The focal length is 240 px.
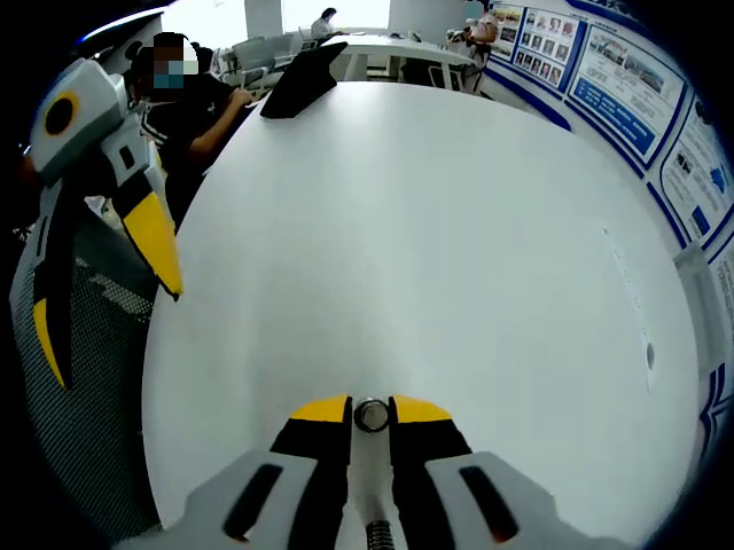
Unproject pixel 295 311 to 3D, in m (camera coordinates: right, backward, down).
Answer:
(-0.053, -0.164, 0.019)

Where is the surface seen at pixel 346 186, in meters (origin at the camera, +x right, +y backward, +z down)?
(-0.024, -0.227, -0.097)

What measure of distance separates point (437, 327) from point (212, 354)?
0.538 feet

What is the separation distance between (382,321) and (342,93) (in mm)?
467

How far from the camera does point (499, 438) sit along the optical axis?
0.125 meters

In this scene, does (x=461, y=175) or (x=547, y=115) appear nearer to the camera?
(x=461, y=175)

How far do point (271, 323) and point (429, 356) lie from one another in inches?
4.36

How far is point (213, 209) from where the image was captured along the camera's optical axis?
210 mm

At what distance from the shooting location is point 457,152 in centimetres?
27.4

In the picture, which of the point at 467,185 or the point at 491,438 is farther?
the point at 467,185

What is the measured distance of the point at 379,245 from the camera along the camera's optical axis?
0.193 metres

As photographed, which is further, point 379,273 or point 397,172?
point 397,172

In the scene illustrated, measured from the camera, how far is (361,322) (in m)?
0.162

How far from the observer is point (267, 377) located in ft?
0.461

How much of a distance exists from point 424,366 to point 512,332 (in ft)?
0.251

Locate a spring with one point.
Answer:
(371, 414)

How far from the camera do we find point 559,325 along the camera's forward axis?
166 millimetres

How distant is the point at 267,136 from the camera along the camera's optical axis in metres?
0.282
